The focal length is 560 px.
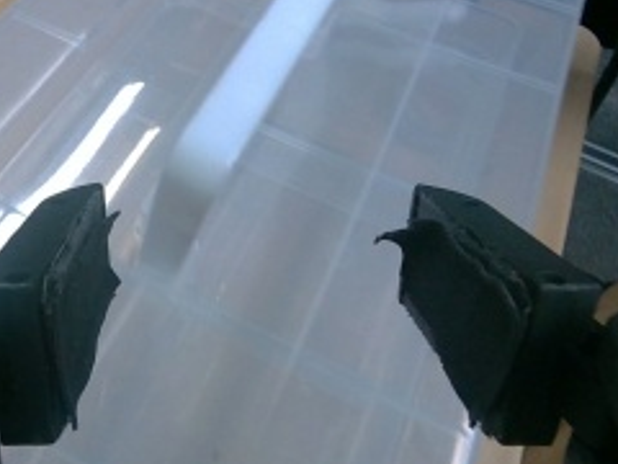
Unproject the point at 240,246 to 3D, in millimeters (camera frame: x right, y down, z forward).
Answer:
(-43, 9, 348)

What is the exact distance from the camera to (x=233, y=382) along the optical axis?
0.306 m

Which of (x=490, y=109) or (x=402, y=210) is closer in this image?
(x=402, y=210)

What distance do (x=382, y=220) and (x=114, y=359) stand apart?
0.192 metres

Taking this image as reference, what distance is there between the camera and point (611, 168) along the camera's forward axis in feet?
4.371

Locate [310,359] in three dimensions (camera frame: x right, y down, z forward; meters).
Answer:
(0.000, 0.073, 0.324)

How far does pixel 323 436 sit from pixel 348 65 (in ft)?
0.898

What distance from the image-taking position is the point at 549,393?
0.083 m

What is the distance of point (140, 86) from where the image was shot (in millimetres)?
393

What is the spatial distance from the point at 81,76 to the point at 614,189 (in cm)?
125.3

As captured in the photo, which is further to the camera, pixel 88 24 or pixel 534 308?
pixel 88 24

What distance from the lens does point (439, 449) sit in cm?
31.7

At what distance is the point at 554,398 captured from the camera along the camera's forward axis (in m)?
0.084

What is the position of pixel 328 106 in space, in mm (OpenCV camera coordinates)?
(12, -91, 416)

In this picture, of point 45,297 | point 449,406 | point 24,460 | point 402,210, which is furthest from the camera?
point 402,210

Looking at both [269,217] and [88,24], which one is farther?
[88,24]

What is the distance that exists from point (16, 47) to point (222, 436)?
0.315 m

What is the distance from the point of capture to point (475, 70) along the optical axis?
0.464m

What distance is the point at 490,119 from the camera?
44.3 centimetres

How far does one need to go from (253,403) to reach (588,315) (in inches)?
9.76

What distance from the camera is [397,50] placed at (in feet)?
1.501

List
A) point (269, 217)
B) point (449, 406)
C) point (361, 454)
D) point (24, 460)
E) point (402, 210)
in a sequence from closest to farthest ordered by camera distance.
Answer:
point (24, 460), point (361, 454), point (449, 406), point (269, 217), point (402, 210)
